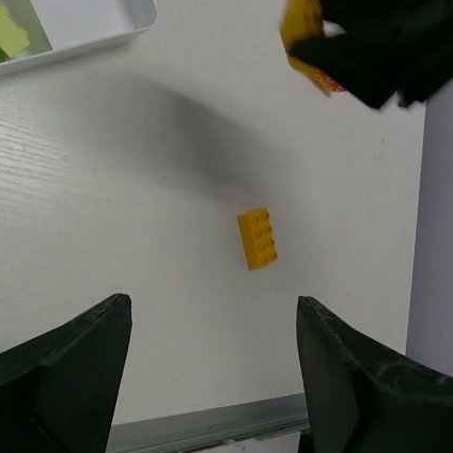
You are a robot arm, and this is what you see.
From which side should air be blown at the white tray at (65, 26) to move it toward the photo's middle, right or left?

Left.

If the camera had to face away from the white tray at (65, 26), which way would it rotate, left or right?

Right.

